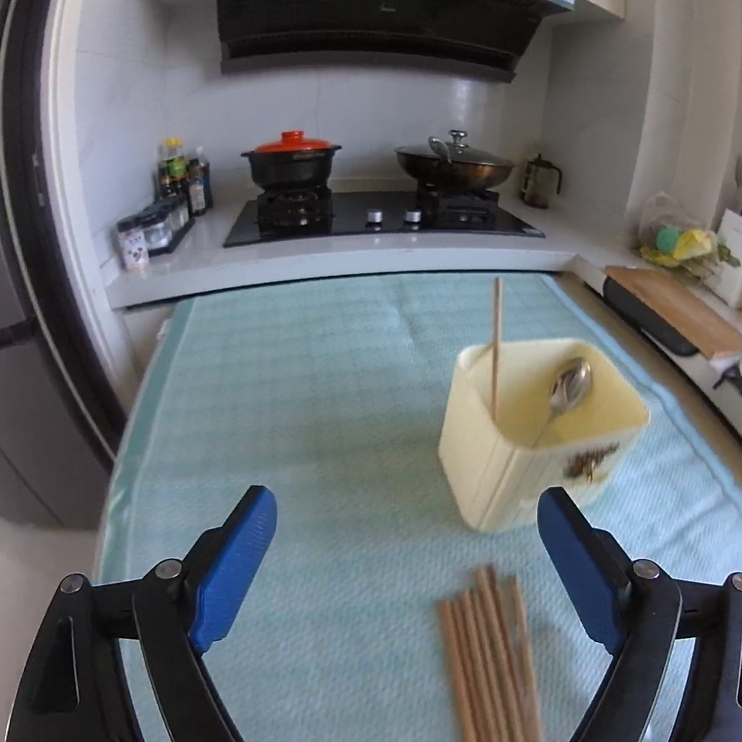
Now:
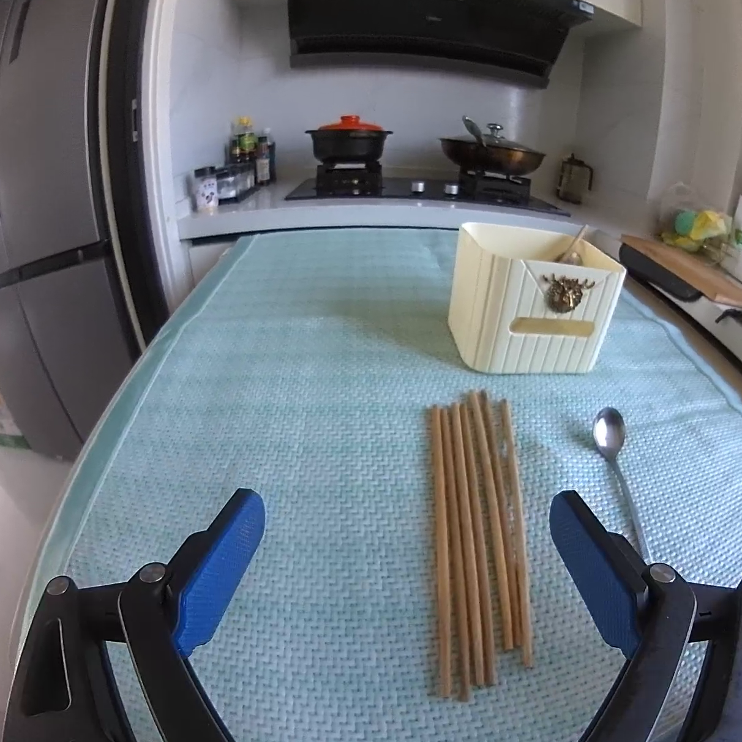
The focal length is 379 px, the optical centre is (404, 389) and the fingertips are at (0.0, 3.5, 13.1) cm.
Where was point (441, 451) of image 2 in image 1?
[457, 653]
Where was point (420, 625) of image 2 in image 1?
out of view
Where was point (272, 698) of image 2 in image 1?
out of view
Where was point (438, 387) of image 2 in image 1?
[442, 564]
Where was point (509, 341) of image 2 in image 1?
[520, 509]
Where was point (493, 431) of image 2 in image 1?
[505, 618]
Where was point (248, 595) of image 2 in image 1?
out of view
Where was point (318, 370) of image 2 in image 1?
[307, 555]
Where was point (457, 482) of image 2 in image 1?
[477, 684]
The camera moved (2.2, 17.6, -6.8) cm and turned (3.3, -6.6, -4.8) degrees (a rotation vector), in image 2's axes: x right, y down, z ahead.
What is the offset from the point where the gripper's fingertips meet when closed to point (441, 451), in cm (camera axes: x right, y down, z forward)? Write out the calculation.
In image 1: (457, 653)
Lens distortion: too large to triangulate
Depth by eye: about 28.9 cm
Right of the camera = (x - centre x) * depth / focal length = (441 - 404) * 28.9 / 379 = 2.8 cm
Down from the camera = (y - centre y) * depth / focal length = (451 - 389) * 28.9 / 379 = 4.7 cm
Offset = (right, down, depth) - fingertips = (2.8, 4.7, 28.9) - (0.0, 3.5, 13.1) = (2.8, 1.2, 15.8) cm
If I closed now, would that point be between the fingertips? no
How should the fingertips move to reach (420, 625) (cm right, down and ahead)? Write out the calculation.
In image 1: out of view, so can't triangulate
Depth by eye: about 18.3 cm
Right of the camera: about 0.9 cm
Down from the camera: about 13.3 cm
Offset = (right, down, depth) - fingertips = (0.9, 13.3, 18.3) - (0.0, 3.5, 13.1) = (0.9, 9.8, 5.2) cm
If I closed now, would that point be between the fingertips? no
